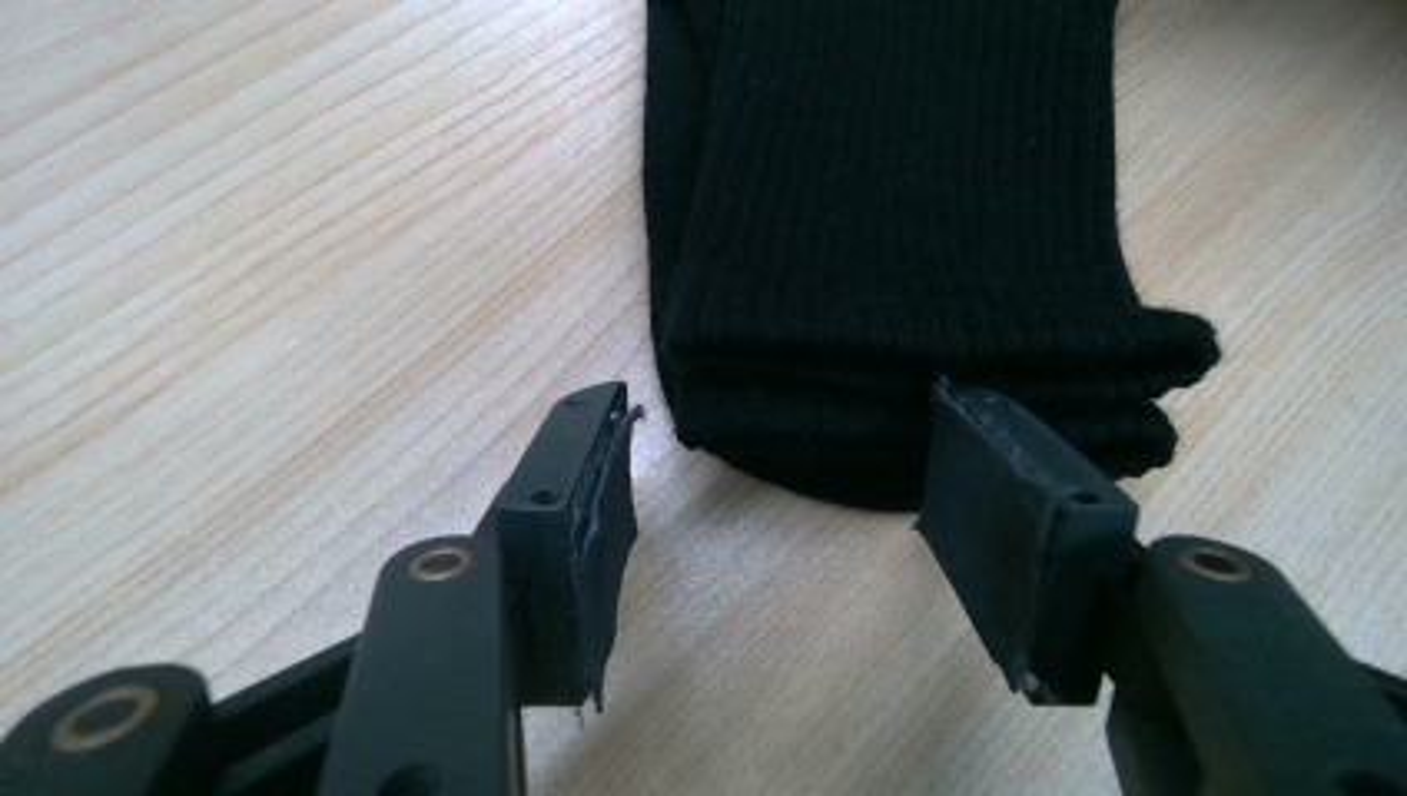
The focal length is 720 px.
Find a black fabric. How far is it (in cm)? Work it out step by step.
Pixel: (881, 217)
Edge pixels: (652, 255), (1119, 255)
Size in pixels = 1119 − 652 = 467 px
True size ≈ 7.9 cm
Distance from the camera = focal length × true size / size in pixels = 720 × 7.9 / 467 = 12.2 cm
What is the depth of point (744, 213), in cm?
11.1
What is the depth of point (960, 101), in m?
0.13
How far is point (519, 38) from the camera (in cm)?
16.2
